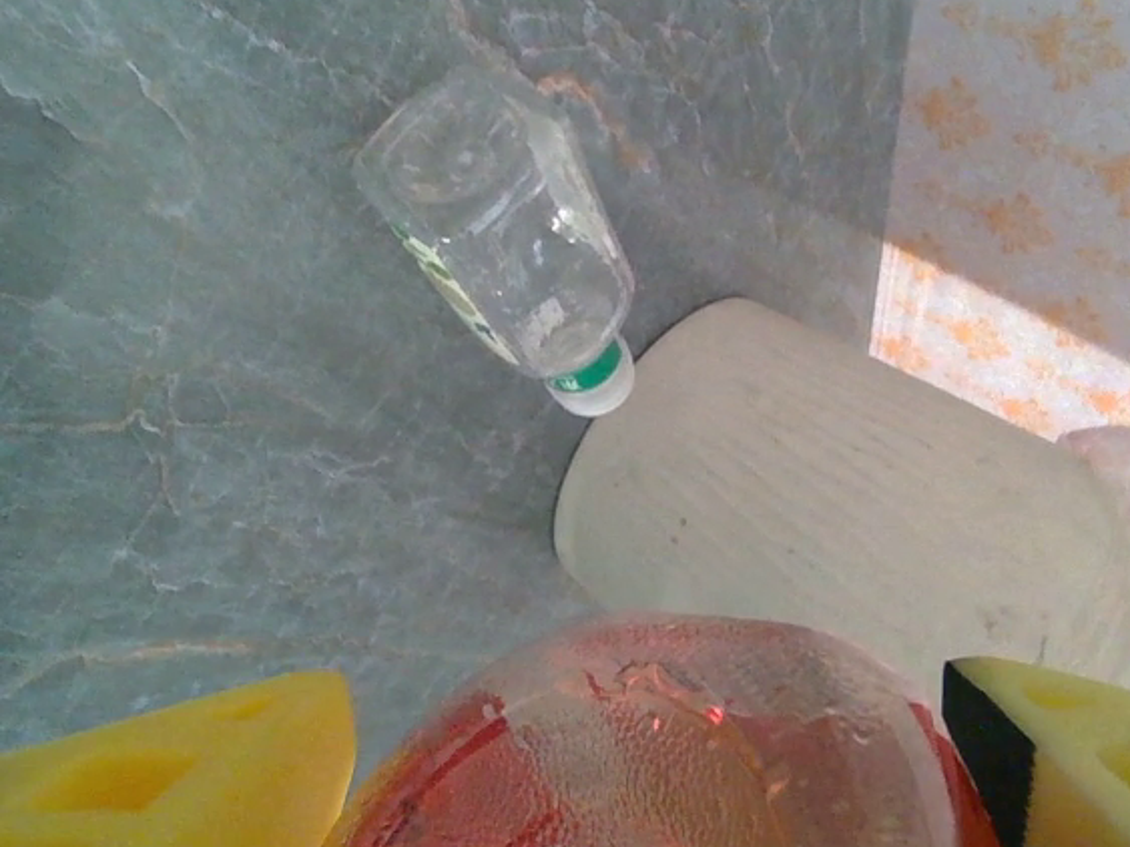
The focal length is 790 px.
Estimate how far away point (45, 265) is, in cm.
19.9
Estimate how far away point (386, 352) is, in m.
0.304
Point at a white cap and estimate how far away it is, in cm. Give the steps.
Position in the image: (595, 390)
Endpoints: (562, 406), (633, 363)
Size in pixels = sqrt((633 - 562)^2 + (406 - 363)^2) = 83 px
Physical size: about 3.7 cm
Distance from the camera = focal length * physical size / size in pixels = 790 * 3.7 / 83 = 35.2 cm
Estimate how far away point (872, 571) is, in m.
0.358
